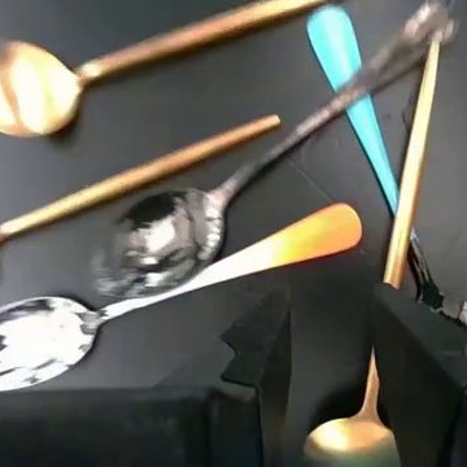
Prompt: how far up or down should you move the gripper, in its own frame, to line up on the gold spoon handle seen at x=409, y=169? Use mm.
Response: The gripper should go 22 mm up.

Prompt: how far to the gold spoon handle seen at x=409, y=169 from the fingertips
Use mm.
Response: About 76 mm straight-line.

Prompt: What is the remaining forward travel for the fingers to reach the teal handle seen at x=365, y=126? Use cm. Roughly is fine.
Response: Around 7 cm forward.

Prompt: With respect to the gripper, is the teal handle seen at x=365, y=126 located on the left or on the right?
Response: Should be right.

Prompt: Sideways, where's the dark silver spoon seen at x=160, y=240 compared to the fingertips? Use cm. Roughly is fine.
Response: Best guess: 7 cm to the left.

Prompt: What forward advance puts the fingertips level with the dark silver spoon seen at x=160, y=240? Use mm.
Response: 64 mm in the pointing direction.

